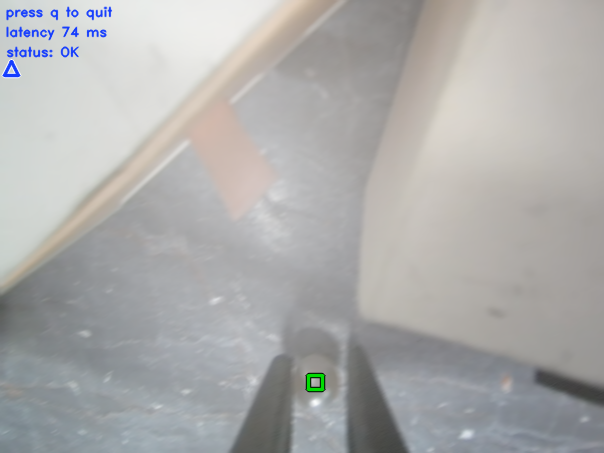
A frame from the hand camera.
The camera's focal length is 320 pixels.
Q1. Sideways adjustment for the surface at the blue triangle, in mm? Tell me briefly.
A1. That's 36 mm left.

